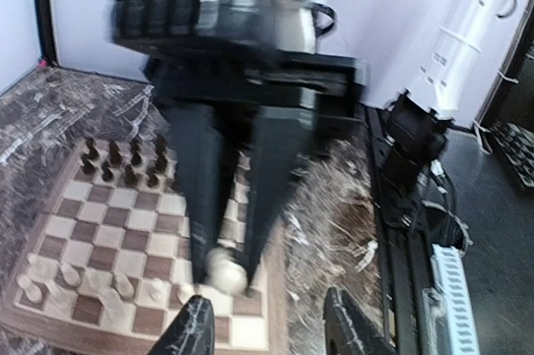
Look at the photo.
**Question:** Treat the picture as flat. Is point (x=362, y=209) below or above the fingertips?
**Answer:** above

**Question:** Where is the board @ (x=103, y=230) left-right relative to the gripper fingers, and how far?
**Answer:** left: 178 mm

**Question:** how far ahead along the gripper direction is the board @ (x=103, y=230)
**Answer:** approx. 198 mm

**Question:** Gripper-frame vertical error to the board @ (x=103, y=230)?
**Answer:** down: 152 mm

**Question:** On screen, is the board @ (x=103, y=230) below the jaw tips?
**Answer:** no

